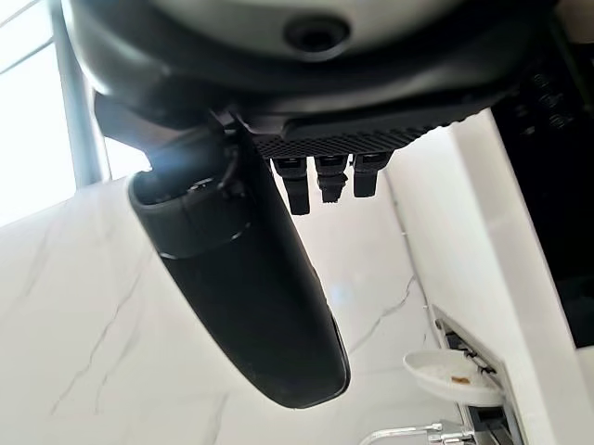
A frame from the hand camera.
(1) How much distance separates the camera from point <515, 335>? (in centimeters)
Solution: It's 27.6 cm away.
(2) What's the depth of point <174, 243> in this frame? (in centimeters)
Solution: That's 6.6 cm.
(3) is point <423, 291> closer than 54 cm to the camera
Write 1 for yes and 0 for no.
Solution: 0
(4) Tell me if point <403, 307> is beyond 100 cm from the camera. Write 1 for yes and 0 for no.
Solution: 0
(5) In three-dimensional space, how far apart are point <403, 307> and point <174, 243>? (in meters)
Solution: roughly 0.755 m
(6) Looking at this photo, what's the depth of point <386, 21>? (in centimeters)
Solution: Approximately 4.4 cm.
